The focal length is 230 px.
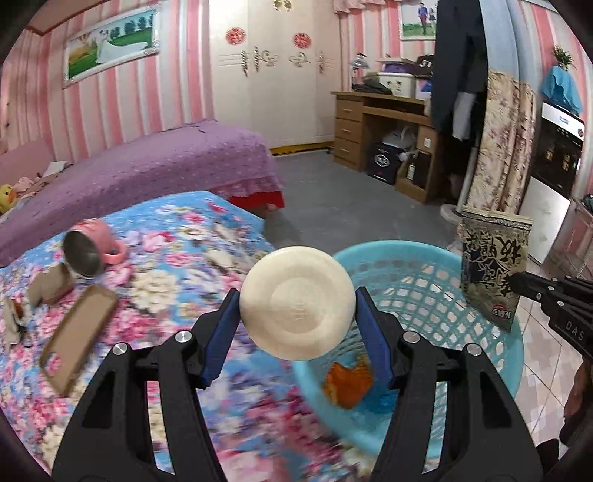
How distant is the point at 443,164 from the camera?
1.324m

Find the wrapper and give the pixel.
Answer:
(493, 267)

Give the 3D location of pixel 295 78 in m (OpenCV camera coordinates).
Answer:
(-0.008, -1.735, 2.097)

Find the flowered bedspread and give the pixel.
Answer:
[177,259]

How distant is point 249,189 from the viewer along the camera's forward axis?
1018 millimetres

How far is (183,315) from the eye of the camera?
190 mm

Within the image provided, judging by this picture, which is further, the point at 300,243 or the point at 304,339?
the point at 300,243

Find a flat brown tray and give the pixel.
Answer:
(78, 334)

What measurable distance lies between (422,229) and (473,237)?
3.803ft

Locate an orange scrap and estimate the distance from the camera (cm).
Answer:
(346, 381), 30.2 cm

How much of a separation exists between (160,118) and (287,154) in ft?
5.356

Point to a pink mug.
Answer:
(92, 252)

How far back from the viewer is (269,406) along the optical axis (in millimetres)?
127

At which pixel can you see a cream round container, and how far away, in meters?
(296, 285), 0.105 meters

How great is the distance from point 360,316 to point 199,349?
71 millimetres

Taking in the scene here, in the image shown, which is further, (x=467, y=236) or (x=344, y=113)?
(x=344, y=113)

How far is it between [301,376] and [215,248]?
0.194 meters

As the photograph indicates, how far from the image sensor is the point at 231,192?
99.1cm

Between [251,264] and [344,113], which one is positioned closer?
[251,264]

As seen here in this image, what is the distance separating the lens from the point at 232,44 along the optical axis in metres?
1.600

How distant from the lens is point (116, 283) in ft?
0.708

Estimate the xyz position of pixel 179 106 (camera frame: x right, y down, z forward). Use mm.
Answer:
(-1393, -1540, 2162)

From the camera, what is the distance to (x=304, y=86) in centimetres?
218.9
